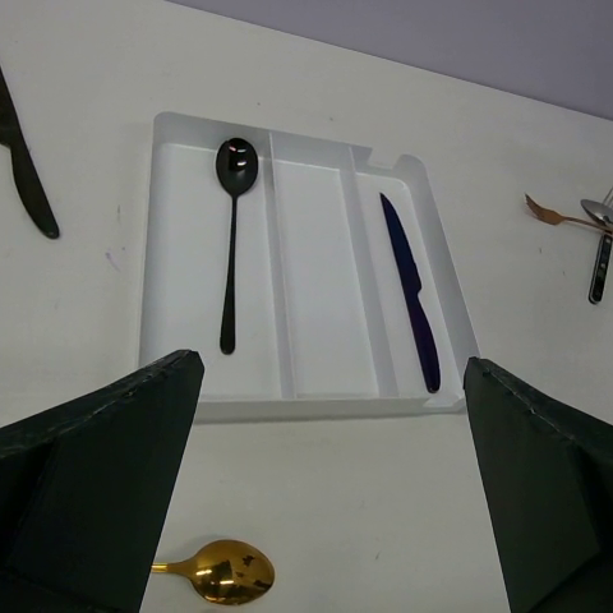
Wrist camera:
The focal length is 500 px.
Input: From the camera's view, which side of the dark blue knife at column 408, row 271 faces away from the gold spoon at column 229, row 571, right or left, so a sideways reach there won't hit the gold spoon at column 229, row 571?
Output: Right
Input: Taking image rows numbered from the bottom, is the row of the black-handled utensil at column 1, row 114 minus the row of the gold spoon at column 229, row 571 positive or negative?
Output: Positive
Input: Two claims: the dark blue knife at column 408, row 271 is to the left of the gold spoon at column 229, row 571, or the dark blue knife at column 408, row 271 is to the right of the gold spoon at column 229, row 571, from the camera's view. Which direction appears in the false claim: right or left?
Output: Left
